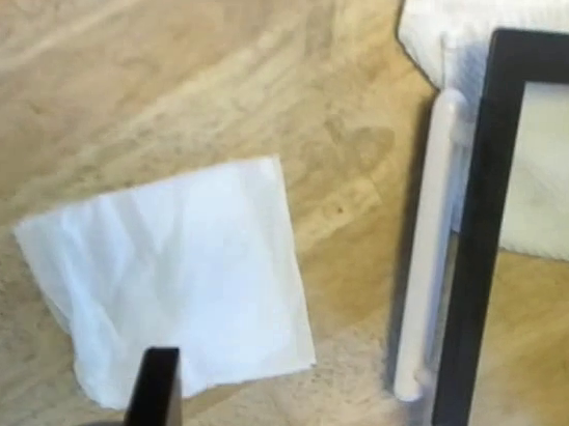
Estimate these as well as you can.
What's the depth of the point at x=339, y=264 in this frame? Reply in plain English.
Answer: Somewhere near 503mm.
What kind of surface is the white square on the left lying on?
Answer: A wood-grain surface
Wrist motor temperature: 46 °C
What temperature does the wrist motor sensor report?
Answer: 46 °C
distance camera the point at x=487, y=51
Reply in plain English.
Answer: Its depth is about 477mm.
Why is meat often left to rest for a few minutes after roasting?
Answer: Resting helps the meat keep more of its juices when it is cut.
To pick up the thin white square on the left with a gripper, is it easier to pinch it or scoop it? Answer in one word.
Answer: Pinch
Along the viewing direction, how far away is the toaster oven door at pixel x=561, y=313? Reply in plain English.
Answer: 543mm.
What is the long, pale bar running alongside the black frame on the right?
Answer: A handle
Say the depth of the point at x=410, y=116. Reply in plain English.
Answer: That's 488mm.
